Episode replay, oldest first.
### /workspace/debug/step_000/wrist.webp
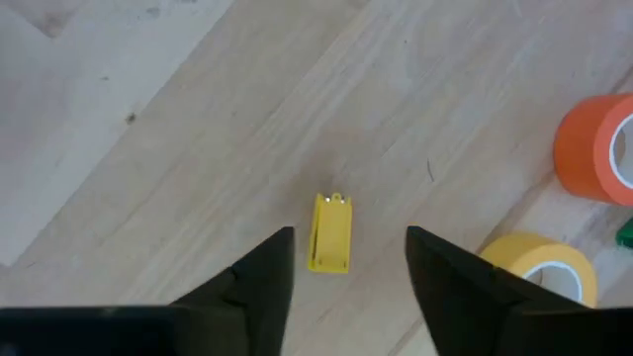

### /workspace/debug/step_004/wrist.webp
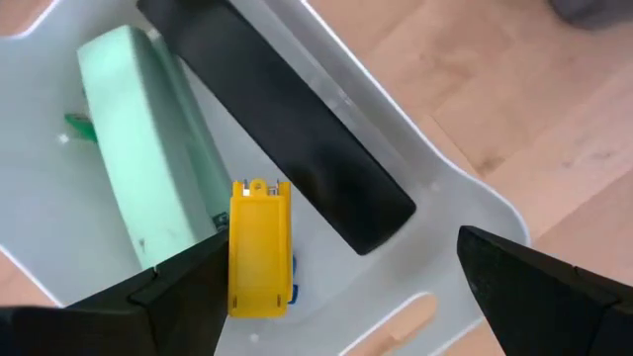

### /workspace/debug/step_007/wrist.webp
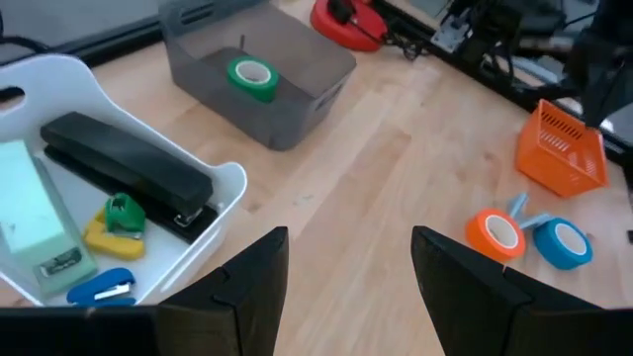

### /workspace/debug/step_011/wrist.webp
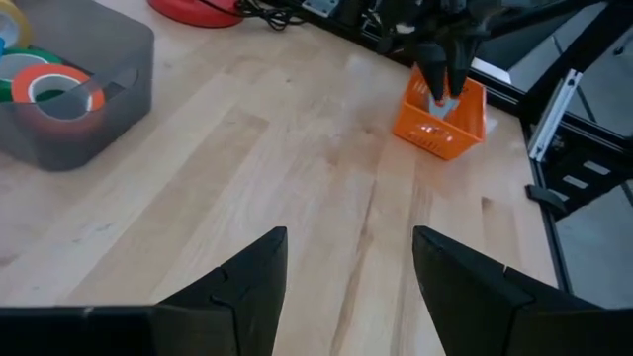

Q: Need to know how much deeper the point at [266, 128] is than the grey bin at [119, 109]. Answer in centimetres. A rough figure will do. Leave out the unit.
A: 9
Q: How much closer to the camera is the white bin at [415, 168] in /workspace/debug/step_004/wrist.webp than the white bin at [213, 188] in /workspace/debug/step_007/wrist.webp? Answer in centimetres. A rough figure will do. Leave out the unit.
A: 8
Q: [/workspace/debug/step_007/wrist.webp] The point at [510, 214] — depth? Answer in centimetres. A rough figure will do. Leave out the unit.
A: 41
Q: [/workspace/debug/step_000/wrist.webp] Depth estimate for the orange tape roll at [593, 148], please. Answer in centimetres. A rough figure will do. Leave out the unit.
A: 16
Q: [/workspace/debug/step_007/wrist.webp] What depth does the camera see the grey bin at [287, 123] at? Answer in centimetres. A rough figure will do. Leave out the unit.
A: 33
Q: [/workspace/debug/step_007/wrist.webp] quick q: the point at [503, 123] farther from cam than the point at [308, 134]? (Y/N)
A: Y
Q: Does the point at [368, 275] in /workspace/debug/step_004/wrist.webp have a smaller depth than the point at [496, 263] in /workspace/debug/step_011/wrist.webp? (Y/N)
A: N
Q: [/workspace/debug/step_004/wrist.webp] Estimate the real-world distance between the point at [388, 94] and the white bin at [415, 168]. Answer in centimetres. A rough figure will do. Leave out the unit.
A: 4
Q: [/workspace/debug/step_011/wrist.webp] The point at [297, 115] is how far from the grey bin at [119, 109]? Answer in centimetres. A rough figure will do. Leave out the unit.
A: 19
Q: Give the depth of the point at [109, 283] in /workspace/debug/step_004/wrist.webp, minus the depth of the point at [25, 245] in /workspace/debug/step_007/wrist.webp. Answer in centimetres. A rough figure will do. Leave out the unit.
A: -6
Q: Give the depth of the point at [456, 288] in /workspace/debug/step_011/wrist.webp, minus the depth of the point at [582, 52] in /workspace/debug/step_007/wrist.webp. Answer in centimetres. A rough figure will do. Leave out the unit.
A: -23
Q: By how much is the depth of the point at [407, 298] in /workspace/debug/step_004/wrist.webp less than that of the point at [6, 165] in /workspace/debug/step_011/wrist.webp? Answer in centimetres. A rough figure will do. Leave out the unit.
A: 7
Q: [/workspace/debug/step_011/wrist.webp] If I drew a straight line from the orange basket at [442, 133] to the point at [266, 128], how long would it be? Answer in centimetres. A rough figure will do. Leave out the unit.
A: 22
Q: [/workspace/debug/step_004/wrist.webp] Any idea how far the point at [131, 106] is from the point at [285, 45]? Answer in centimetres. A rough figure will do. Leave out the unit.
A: 8
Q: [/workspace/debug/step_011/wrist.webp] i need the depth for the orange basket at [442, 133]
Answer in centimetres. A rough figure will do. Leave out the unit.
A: 40
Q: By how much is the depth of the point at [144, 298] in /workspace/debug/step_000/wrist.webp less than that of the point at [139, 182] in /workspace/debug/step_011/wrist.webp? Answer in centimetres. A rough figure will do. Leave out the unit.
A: 12
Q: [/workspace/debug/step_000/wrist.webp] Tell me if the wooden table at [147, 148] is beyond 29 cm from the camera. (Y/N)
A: N
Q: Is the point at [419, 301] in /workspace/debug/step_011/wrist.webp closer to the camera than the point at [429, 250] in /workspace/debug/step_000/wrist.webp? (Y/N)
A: N
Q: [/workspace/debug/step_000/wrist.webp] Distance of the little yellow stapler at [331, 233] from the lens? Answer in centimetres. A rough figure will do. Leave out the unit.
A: 15
